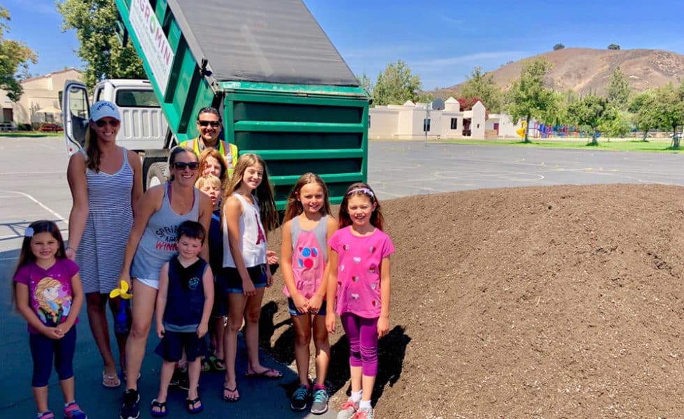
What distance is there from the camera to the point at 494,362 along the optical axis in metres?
3.12

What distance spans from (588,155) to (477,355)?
31186 mm

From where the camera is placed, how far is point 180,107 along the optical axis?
6.54 m

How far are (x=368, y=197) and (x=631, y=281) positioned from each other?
190 centimetres

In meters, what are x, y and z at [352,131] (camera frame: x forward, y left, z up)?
(6.65, -0.14, 1.03)

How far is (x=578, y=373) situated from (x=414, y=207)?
2.91 metres

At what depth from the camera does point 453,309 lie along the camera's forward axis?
3648 millimetres

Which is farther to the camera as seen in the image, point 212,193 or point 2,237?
point 2,237

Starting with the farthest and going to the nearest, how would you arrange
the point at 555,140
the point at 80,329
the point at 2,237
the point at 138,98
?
the point at 555,140, the point at 138,98, the point at 2,237, the point at 80,329

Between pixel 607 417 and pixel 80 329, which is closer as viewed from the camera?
pixel 607 417

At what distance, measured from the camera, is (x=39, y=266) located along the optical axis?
297cm

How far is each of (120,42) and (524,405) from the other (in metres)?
9.40

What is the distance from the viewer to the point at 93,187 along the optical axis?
326 centimetres

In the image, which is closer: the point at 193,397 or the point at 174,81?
the point at 193,397

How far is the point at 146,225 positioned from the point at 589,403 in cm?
283

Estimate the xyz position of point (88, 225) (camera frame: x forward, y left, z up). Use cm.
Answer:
(331, 166, -10)

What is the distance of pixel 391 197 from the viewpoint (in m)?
12.1

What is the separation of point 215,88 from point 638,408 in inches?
188

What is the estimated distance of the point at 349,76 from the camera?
21.6 feet

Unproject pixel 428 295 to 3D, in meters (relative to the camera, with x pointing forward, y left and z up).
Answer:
(3.95, -0.68, -0.68)

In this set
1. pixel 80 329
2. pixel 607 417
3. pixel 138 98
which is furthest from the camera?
pixel 138 98

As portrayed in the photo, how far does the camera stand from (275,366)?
4.00m

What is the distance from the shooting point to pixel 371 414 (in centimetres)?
318
